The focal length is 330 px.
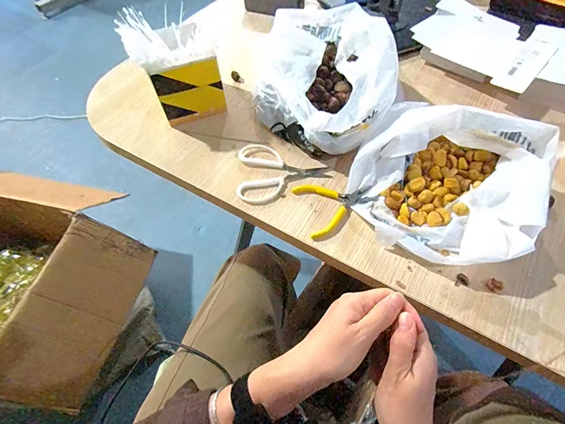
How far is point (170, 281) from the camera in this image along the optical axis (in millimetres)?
1360

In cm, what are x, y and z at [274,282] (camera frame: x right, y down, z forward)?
(-1.4, 14.2, 65.8)

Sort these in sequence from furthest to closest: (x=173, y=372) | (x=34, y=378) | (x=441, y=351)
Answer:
(x=34, y=378) > (x=441, y=351) > (x=173, y=372)

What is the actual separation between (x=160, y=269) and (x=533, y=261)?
4.117 ft

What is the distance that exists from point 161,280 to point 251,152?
0.999m

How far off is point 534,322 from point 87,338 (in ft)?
3.063

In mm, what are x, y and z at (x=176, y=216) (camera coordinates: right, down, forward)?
(-443, 24, 1429)

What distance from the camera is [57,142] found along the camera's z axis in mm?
1668

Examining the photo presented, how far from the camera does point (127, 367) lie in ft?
3.365

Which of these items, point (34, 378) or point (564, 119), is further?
point (34, 378)

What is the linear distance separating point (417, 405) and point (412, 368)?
0.101 ft

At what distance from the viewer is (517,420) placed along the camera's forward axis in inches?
17.53

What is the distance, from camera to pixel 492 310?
0.375 metres

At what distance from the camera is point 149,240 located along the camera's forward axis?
1382 mm

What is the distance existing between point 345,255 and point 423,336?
14.7cm

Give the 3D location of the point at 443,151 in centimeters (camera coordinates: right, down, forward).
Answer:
(25.1, -9.3, 49.8)

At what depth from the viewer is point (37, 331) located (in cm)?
77.1

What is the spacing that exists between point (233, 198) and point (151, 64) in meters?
0.216

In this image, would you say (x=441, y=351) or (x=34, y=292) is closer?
(x=441, y=351)

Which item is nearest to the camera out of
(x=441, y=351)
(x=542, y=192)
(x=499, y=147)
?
(x=542, y=192)

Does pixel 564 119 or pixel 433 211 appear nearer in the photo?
pixel 433 211

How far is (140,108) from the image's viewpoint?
0.612 meters

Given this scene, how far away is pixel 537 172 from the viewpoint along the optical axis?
15.67 inches
